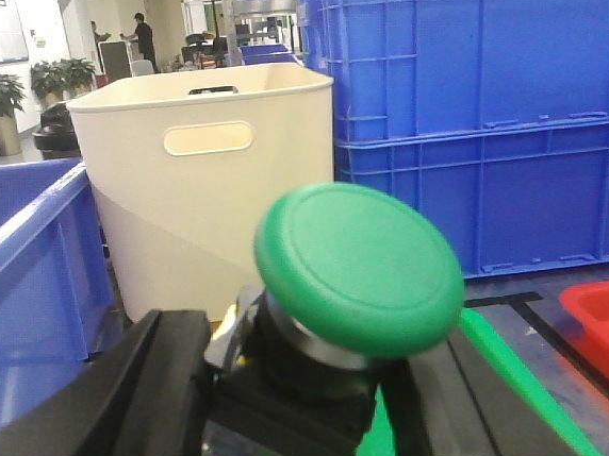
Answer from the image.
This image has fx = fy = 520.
Query: Looking at this photo, what's the depth of pixel column 79, row 319? In cm, please. No need to be exact.
Result: 46 cm
Query: Could you estimate how far pixel column 588, row 243 is from the camera? In cm, please. No need to be exact.
Result: 58 cm
Query: Estimate the distance between the camera and pixel column 293, row 224. In cm, please. No need to be exact.
Result: 9 cm
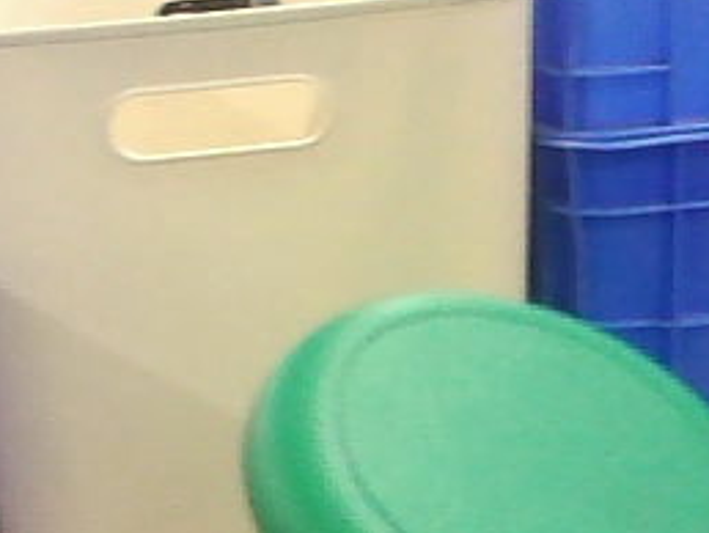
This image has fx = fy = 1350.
Query: Looking at this photo, what's the depth of pixel column 158, row 81? In cm, please. No need to be exact.
Result: 47 cm
Query: Could you estimate how far pixel column 116, row 48 is from the camera? In cm, please. No need to be exact.
Result: 47 cm
Query: Estimate the distance between the camera and pixel column 693, row 179. In cm, please. No need to be exact.
Result: 54 cm
